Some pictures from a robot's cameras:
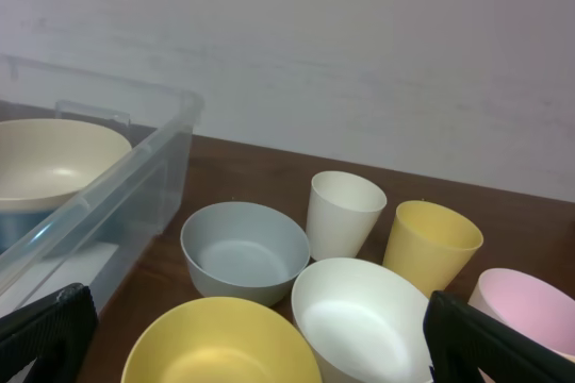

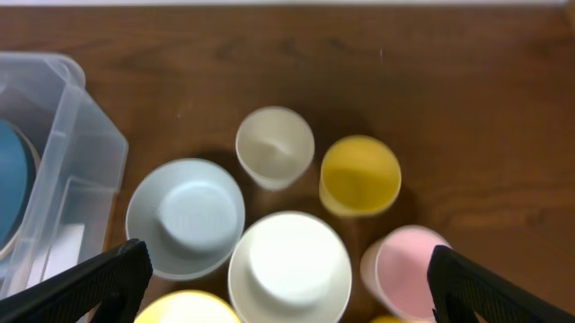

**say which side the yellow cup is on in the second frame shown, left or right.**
left

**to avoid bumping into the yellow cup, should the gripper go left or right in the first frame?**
left

